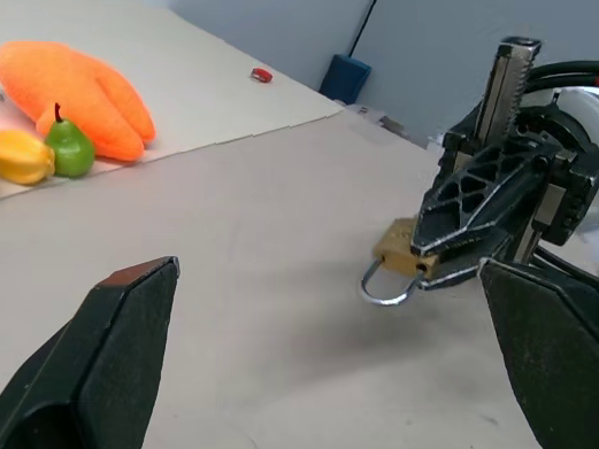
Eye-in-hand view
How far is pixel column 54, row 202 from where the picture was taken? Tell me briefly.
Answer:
Somewhere near 250 mm.
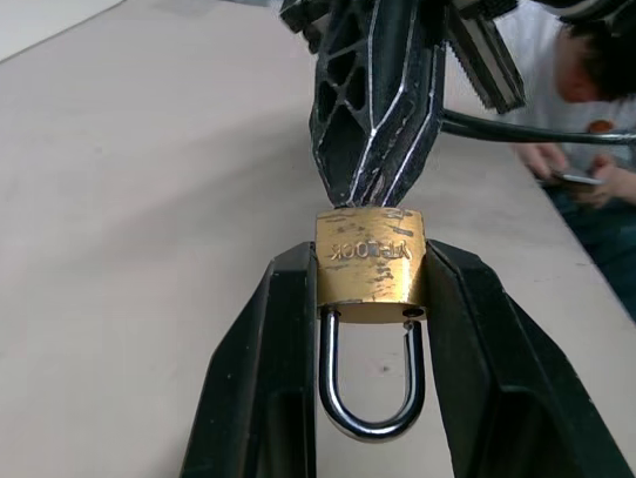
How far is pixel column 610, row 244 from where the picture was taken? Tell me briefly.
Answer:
Somewhere near 882 mm.
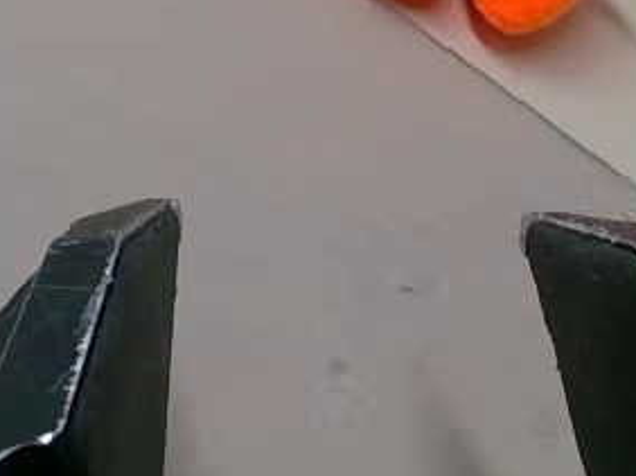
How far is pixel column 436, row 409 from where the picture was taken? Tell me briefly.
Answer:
Somewhere near 163 mm.
